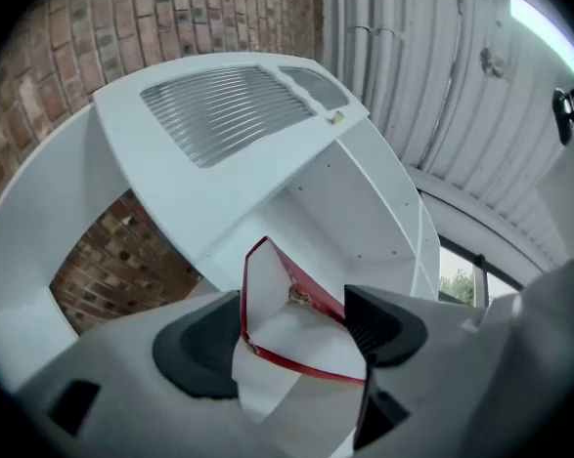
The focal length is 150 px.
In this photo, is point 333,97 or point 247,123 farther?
point 333,97

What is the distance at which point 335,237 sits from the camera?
1.627 ft

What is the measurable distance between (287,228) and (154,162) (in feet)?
1.217

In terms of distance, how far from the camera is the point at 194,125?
0.437 feet

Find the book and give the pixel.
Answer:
(310, 294)

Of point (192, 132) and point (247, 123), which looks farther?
point (247, 123)

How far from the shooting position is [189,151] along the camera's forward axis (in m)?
0.124

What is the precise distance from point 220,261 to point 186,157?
0.921 feet

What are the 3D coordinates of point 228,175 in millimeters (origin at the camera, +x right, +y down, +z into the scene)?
(-58, -52, 134)

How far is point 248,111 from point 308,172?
22.5 centimetres

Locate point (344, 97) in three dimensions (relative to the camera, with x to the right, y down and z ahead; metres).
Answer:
(0.181, -0.411, 0.343)

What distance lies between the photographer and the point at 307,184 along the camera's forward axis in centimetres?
40.0

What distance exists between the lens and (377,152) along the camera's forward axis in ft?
1.552

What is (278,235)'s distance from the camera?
0.429 meters

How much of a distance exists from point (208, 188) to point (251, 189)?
1.62 inches

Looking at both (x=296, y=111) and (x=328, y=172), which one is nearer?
(x=296, y=111)

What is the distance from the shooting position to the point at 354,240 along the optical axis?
0.452m

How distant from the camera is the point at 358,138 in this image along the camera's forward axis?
47.4cm
